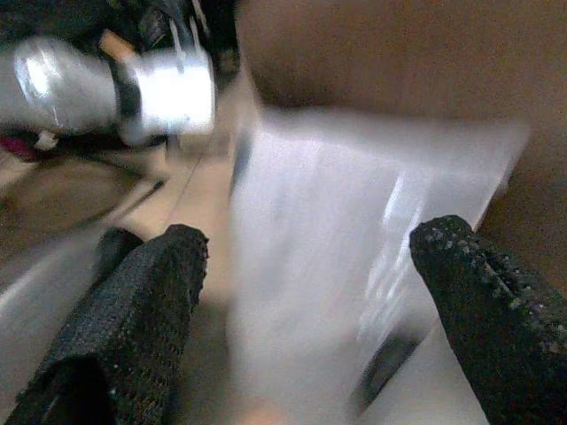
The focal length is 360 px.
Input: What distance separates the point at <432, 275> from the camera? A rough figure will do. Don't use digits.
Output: Nine centimetres.
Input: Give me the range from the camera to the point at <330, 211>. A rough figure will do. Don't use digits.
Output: Twenty-nine centimetres.
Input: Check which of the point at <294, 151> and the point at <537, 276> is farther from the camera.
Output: The point at <294, 151>.
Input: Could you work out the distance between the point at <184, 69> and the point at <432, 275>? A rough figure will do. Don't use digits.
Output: Twenty-seven centimetres.
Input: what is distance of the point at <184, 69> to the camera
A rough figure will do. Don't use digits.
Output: Thirty centimetres.
